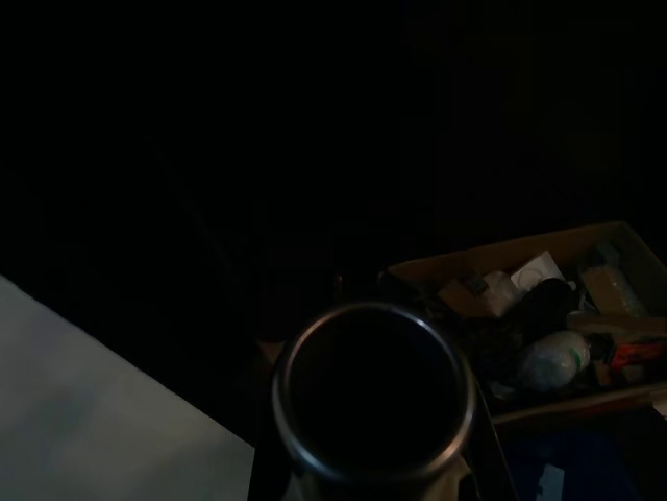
How far is the spot at (x=524, y=409) from the spot at (x=533, y=266)? In cm, please. -> approximately 19.8 cm
How far is the spot at (x=508, y=401) from the spot at (x=494, y=321)? In cm, please. -> approximately 9.9 cm
How far is the spot at (x=443, y=264) from the spot at (x=394, y=310)? In cm, please. -> approximately 53.2 cm
Compute the depth of the spot at (x=508, y=401) in camera coordinates. In cm, please. -> approximately 50.8 cm
